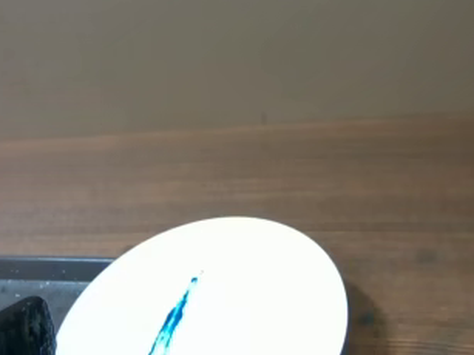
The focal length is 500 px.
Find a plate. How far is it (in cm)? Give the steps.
Pixel: (204, 327)
Endpoints: (67, 317), (346, 317)
Apparent span = 346 - 67 = 279 px
Actual span ≈ 18.3 cm
Depth = focal length · actual span / apparent span = 500 · 18.3 / 279 = 32.8 cm
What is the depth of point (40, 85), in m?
0.680
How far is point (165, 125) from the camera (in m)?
0.680
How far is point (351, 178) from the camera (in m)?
0.505
